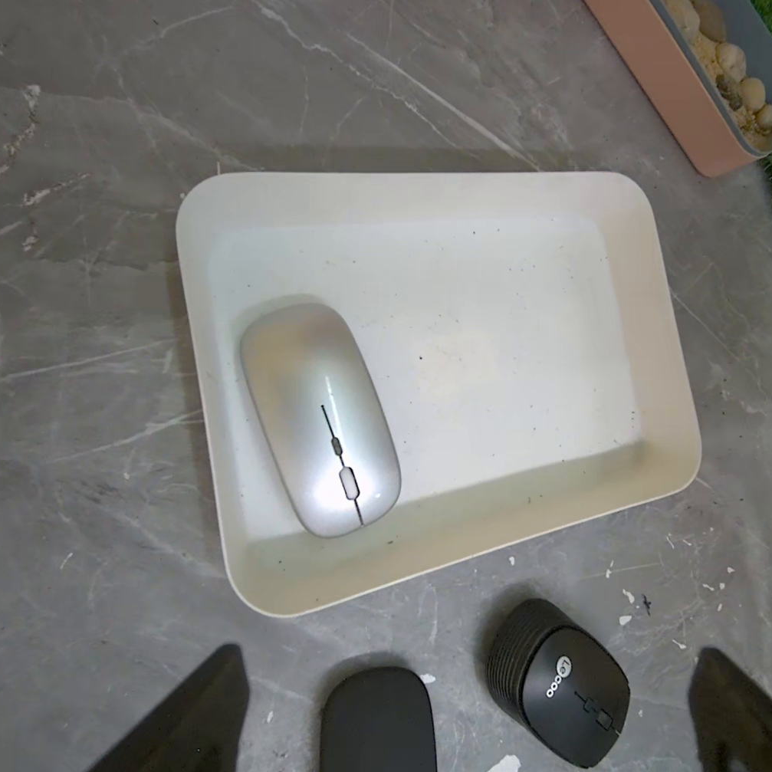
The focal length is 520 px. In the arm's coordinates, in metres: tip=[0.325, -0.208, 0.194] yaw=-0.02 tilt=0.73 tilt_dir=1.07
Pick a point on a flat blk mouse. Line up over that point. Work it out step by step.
Flat blk mouse: at (378, 760)
Where the gripper would land: (319, 552)
Gap right in the picture ≈ 0.029 m
Gap up in the picture ≈ -0.088 m
Picture right, in the arm's axes = (cos(yaw), sin(yaw)) = (cos(-0.02), sin(-0.02)) = (1.000, -0.020)
Picture up, in the arm's axes = (-sin(yaw), cos(yaw)) = (0.020, 1.000)
Move = gap right × picture right + gap up × picture up = 0.029 × (1.000, -0.020) + (-0.088) × (0.020, 1.000) = (0.027, -0.089) m
Target = tip + move = (0.325, -0.208) + (0.027, -0.089) = (0.352, -0.297) m
Distance to move = √(0.027² + (-0.089)²) = 0.093 m
Lined up before moving (within 0.02 m)? 0.093 ≥ 0.02, so no
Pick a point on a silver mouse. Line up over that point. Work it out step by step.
Silver mouse: at (317, 415)
Where the gripper would land: (319, 552)
Gap right in the picture ≈ -0.007 m
Gap up in the picture ≈ 0.063 m
Picture right, in the arm's axes = (cos(yaw), sin(yaw)) = (cos(-0.02), sin(-0.02)) = (1.000, -0.020)
Picture up, in the arm's axes = (-sin(yaw), cos(yaw)) = (0.020, 1.000)
Move = gap right × picture right + gap up × picture up = -0.007 × (1.000, -0.020) + 0.063 × (0.020, 1.000) = (-0.006, 0.063) m
Target = tip + move = (0.325, -0.208) + (-0.006, 0.063) = (0.319, -0.145) m
Distance to move = √((-0.006)² + 0.063²) = 0.063 m
Lined up before moving (within 0.02 m)? 0.063 ≥ 0.02, so no
